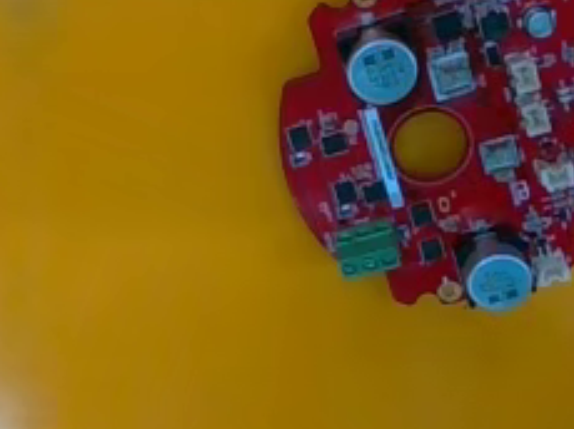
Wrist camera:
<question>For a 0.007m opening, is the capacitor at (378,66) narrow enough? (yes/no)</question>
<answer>No.</answer>
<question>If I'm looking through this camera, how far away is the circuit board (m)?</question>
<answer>0.240m.</answer>
